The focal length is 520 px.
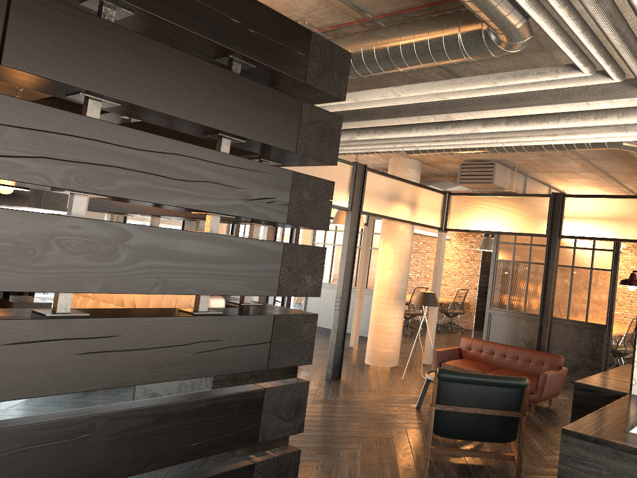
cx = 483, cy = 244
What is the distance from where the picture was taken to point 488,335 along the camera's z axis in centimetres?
883

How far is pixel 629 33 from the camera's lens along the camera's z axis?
8.08 feet

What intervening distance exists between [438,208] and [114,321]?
20.2 ft

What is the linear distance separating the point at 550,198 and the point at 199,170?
214 inches

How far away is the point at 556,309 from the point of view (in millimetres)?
8243

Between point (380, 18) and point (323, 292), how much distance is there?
859cm

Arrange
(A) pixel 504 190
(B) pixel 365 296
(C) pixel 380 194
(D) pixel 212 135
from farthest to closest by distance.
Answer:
(B) pixel 365 296, (A) pixel 504 190, (C) pixel 380 194, (D) pixel 212 135

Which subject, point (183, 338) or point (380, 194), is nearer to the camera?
point (183, 338)

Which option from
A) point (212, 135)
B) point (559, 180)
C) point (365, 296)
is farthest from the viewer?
point (365, 296)

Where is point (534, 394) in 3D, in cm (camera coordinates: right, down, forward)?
(59, 171, 588)

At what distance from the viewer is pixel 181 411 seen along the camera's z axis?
7.73 ft

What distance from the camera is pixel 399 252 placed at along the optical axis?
7667 mm

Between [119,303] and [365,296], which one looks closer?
[119,303]

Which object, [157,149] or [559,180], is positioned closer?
[157,149]

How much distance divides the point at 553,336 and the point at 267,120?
637 centimetres

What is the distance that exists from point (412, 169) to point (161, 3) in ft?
18.4

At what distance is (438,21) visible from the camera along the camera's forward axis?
296 centimetres

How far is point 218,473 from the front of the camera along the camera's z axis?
253 cm

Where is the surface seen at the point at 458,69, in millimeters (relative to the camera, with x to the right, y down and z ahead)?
(-192, -1373, 4067)

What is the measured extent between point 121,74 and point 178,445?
1622 mm

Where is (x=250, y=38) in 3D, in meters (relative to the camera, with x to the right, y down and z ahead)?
(-1.13, -1.00, 2.52)

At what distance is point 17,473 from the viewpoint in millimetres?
1870

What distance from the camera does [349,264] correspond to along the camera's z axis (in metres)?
6.62
